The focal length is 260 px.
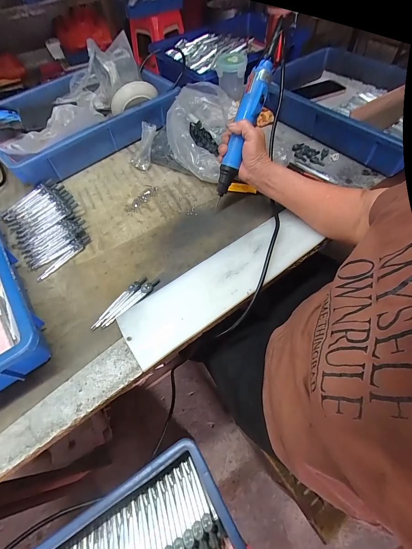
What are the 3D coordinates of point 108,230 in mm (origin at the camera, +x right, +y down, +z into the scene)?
(-187, -85, 491)

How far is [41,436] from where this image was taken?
31.1 cm

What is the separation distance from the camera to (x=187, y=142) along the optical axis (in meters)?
0.521

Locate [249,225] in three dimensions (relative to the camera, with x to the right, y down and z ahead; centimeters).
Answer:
(7.9, -8.9, 46.8)

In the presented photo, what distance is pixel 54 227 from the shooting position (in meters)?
0.481

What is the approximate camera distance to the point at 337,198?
1.299ft

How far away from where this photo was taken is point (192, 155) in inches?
19.69

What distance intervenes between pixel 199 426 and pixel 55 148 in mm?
874

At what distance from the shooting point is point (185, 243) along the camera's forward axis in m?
0.462

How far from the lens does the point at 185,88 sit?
529 mm

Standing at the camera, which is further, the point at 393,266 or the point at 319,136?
the point at 319,136

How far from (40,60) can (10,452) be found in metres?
2.562

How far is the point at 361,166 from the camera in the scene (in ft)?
1.694

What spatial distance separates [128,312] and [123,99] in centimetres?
46.0

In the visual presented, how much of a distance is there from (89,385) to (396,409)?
0.336 meters

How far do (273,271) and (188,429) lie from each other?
70.1 cm

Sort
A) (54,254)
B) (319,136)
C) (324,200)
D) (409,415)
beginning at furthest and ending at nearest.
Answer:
1. (319,136)
2. (54,254)
3. (324,200)
4. (409,415)

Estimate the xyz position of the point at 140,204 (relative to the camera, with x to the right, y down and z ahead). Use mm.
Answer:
(-132, -141, 518)

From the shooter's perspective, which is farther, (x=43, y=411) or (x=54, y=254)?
(x=54, y=254)

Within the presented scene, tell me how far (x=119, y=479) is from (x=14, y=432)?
64.9 centimetres

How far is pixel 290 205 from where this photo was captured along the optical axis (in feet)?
1.407

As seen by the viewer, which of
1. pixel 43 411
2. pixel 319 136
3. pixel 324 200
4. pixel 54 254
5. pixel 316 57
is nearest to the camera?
pixel 43 411

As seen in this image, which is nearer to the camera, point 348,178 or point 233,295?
point 233,295
